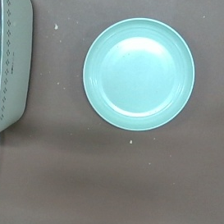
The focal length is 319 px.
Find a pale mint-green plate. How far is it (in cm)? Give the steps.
Position in the image: (139, 74)
Edge pixels: (82, 74), (194, 74)
Span in the image = 194 - 82 = 112 px
Real span ≈ 20.2 cm
Distance from the camera = focal length * real span / span in the image = 319 * 20.2 / 112 = 57.5 cm
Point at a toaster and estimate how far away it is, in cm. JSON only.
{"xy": [11, 47], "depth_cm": 45.9}
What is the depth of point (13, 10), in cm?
44.7
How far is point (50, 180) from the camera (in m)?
0.649
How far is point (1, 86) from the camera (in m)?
0.435
